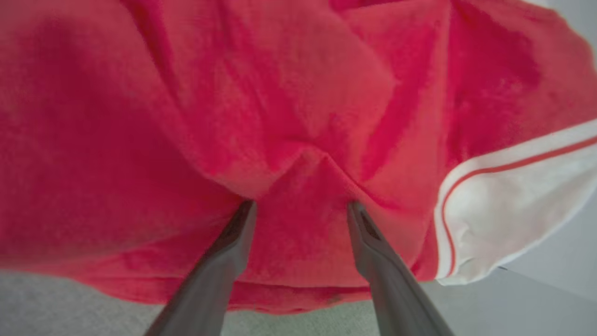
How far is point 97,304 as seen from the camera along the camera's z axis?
92 mm

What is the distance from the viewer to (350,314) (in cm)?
15.0
